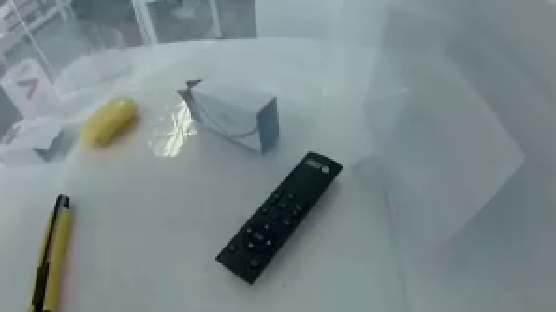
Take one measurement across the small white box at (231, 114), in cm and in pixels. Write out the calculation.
True size ≈ 6.4 cm
Edges: (224, 138), (242, 84)
Size in the image = √((242 - 224)² + (138 - 84)²) = 57 px
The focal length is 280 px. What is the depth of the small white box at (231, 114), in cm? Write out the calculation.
Depth = focal length × true size / size in the image = 280 × 6.4 / 57 = 31.4 cm
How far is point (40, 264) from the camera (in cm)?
22.0
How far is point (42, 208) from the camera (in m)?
0.274
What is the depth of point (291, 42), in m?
0.477
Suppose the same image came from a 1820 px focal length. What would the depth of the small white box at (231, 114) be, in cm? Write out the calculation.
Depth = focal length × true size / size in the image = 1820 × 6.4 / 57 = 204.4 cm
